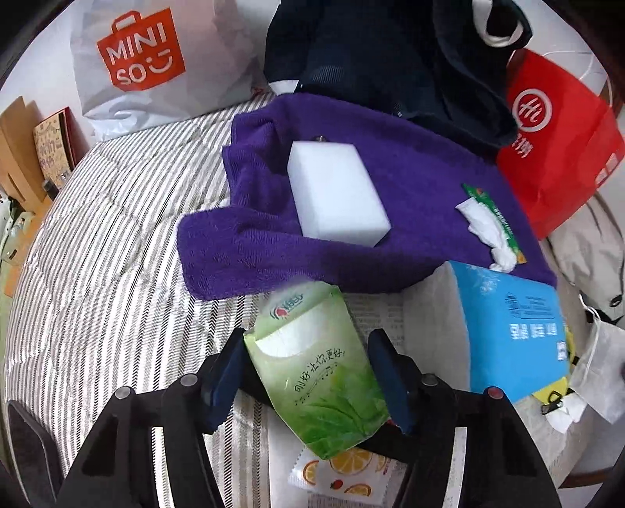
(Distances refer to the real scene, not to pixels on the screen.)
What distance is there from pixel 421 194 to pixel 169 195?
0.783 ft

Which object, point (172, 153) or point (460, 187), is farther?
point (460, 187)

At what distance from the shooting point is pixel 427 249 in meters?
0.184

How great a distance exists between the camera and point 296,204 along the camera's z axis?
0.162 meters

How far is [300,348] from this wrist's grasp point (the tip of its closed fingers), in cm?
3.1

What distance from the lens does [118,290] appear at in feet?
0.421

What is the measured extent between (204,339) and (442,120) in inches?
13.28

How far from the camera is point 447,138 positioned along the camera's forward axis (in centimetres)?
24.2

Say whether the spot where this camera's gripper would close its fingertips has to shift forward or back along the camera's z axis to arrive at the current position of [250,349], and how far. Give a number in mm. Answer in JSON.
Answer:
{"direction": "back", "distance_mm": 30}

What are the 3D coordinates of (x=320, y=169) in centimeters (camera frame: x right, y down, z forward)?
(0.7, -6.8, 14.9)

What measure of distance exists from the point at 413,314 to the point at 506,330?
0.064 m

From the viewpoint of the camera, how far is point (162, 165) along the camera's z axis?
0.186 m

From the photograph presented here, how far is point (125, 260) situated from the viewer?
140 mm

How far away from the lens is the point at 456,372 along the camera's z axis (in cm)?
9.2

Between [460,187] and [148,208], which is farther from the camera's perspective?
[460,187]

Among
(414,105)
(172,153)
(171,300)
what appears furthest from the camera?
(414,105)

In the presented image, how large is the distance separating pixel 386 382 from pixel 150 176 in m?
0.245

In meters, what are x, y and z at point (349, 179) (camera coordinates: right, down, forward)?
(0.027, -0.062, 0.151)

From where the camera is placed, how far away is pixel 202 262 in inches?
4.94

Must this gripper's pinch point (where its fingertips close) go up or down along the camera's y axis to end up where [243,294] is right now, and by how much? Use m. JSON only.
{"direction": "up", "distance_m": 0.020}

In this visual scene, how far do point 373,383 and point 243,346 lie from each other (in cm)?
6.2

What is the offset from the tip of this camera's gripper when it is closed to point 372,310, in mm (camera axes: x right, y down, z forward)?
(42, -9, 25)

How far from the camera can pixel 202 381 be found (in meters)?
0.075

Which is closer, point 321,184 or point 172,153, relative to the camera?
point 321,184

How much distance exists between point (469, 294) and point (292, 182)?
5.46 inches

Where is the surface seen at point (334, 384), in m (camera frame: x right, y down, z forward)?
(0.011, 0.049, 0.095)

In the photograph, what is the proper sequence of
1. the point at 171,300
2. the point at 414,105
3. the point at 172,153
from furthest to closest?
the point at 414,105 → the point at 172,153 → the point at 171,300
